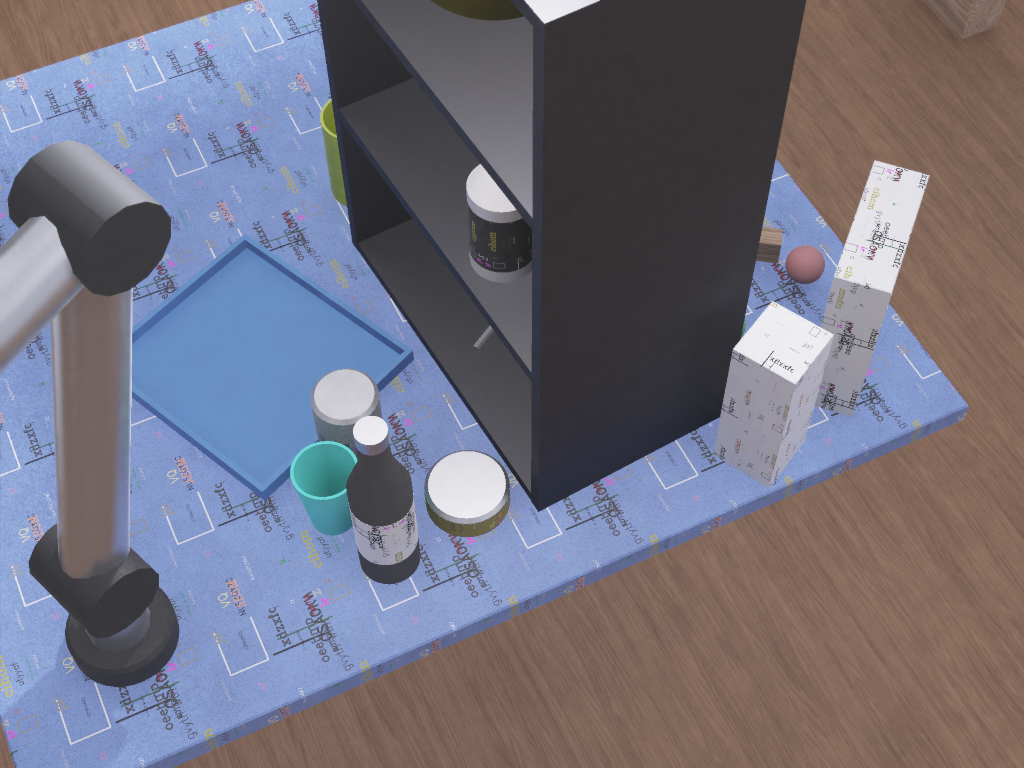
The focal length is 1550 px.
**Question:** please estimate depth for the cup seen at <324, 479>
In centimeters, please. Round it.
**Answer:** 154

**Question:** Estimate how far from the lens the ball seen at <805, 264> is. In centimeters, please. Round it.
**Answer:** 168

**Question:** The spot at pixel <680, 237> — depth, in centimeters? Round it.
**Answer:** 131

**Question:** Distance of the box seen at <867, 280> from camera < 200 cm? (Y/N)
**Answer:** Y

